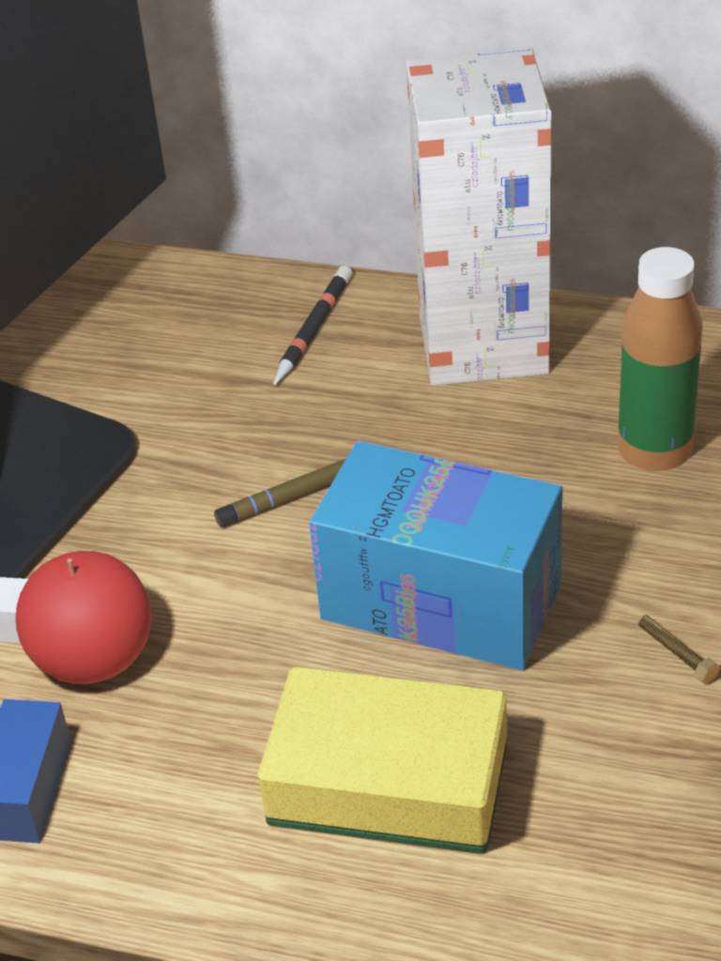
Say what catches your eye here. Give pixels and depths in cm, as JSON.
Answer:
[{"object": "sponge", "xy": [385, 759], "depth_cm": 88.0}, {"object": "box", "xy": [438, 553], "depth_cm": 93.1}]

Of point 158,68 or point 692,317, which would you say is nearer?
point 692,317

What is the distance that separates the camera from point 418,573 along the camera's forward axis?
0.948 m

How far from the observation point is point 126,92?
3.697 feet

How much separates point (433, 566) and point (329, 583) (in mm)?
70

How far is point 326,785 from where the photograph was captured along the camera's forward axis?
87.3 centimetres

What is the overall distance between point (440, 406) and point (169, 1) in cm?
39.5

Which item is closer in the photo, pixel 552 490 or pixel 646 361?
pixel 552 490

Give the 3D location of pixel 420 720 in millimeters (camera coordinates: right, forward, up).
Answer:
(30, 897, -119)

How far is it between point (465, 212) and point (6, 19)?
0.926ft

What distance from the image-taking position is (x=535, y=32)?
4.077 ft

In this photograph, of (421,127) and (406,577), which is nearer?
(406,577)

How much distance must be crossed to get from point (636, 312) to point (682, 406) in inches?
2.70

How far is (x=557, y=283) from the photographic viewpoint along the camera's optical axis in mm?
1384

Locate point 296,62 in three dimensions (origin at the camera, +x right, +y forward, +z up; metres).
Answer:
(-0.047, 1.312, 0.304)

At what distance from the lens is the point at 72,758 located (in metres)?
0.945

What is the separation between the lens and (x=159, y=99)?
53.83 inches

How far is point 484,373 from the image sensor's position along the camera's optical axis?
1.142 m
